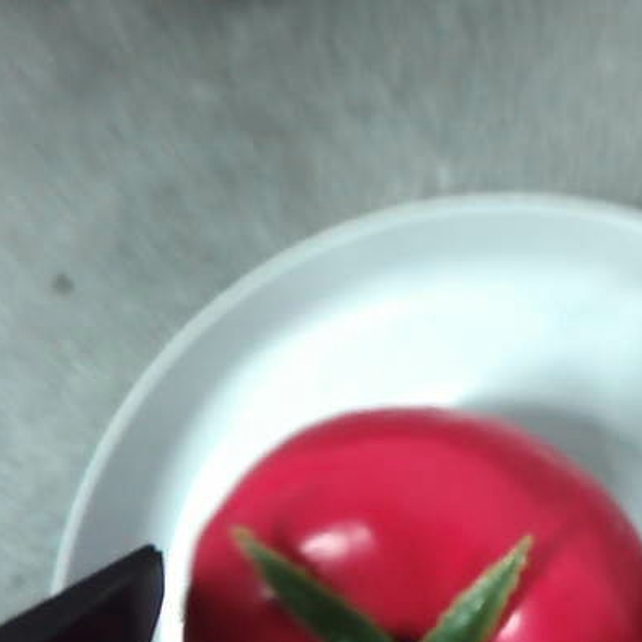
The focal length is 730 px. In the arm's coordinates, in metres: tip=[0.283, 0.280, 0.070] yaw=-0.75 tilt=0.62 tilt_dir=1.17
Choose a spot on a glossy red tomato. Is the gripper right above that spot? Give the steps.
Glossy red tomato: at (427, 572)
Going straight down, the gripper lands at: (428, 566)
Gap right in the image ≈ 0.005 m
Gap up in the image ≈ -0.001 m
Image right, in the arm's axes = (cos(yaw), sin(yaw)) = (cos(-0.75), sin(-0.75)) = (0.732, -0.682)
Image up, in the arm's axes = (-sin(yaw), cos(yaw)) = (0.682, 0.732)
Move = gap right * image right + gap up * image up = 0.005 * (0.732, -0.682) + (-0.001) * (0.682, 0.732) = (0.003, -0.004) m
Target = tip + move = (0.283, 0.280) + (0.003, -0.004) = (0.286, 0.276) m
Length of the move = sqrt(0.003^2 + (-0.004)^2) = 0.005 m
Lined up (within 0.02 m)? 0.005 < 0.02, so yes
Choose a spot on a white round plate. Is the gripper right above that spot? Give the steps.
White round plate: at (541, 312)
Going straight down, the gripper lands at: (428, 566)
Gap right in the image ≈ 0.017 m
Gap up in the image ≈ 0.053 m
Image right, in the arm's axes = (cos(yaw), sin(yaw)) = (cos(-0.75), sin(-0.75)) = (0.732, -0.682)
Image up, in the arm's axes = (-sin(yaw), cos(yaw)) = (0.682, 0.732)
Move = gap right * image right + gap up * image up = 0.017 * (0.732, -0.682) + 0.053 * (0.682, 0.732) = (0.049, 0.027) m
Target = tip + move = (0.283, 0.280) + (0.049, 0.027) = (0.332, 0.307) m
Length of the move = sqrt(0.049^2 + 0.027^2) = 0.056 m
Lined up (within 0.02 m)? 0.056 >= 0.02, so no
